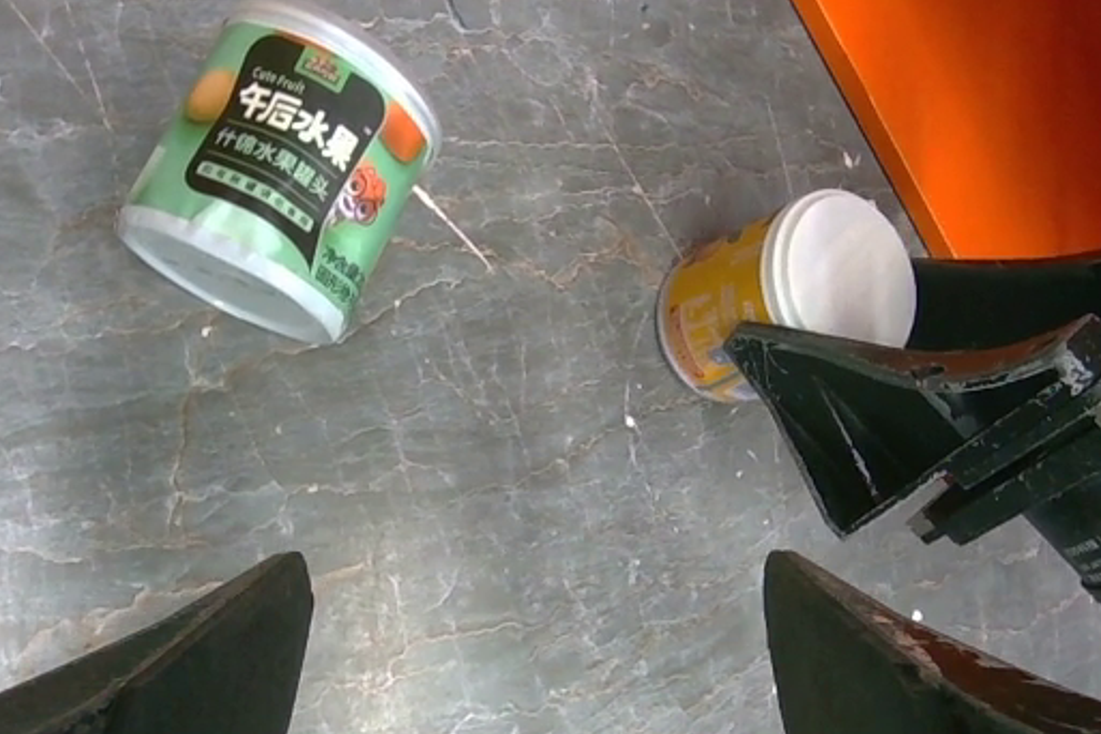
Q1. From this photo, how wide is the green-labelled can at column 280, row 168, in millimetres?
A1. I'd put it at 59 millimetres.

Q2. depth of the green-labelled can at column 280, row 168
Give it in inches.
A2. 8.1 inches from the camera.

